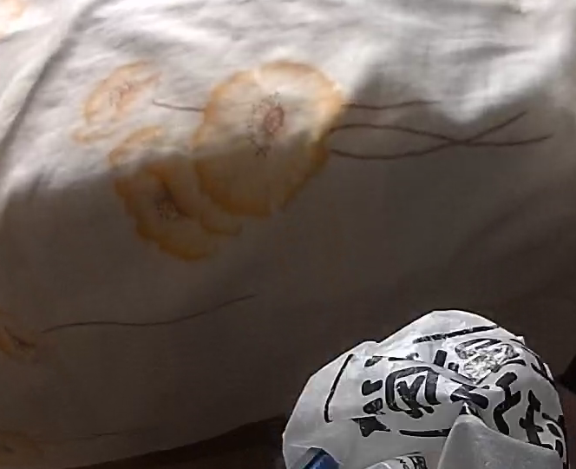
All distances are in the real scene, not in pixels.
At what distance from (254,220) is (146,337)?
0.085m

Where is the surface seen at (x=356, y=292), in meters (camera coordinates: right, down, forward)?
(0.032, 0.027, 0.246)

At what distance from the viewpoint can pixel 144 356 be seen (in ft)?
0.845

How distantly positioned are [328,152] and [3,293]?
14.9 centimetres

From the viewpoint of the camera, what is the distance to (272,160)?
0.198 meters

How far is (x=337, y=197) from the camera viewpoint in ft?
0.682

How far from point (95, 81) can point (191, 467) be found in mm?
560

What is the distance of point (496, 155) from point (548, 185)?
3.2 centimetres

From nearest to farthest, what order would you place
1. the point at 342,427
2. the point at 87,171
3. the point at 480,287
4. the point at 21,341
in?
1. the point at 342,427
2. the point at 87,171
3. the point at 21,341
4. the point at 480,287

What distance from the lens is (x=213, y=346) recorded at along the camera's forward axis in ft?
0.861

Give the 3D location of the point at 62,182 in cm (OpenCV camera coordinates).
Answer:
(-8.8, -2.3, 19.6)

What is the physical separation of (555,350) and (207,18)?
1.054 ft

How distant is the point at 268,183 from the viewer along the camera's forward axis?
200 millimetres

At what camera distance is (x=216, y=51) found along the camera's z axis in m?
0.228

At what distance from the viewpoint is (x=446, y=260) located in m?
0.237

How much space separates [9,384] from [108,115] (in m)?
0.153

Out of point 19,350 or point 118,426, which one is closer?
point 19,350

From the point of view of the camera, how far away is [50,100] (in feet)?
0.731

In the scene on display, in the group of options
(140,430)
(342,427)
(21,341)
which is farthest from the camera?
(140,430)

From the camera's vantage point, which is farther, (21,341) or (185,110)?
(21,341)

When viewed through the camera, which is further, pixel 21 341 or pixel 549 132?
pixel 21 341

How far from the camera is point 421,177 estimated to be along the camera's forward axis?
8.16 inches

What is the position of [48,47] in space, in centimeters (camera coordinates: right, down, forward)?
(-13.0, -10.1, 25.1)
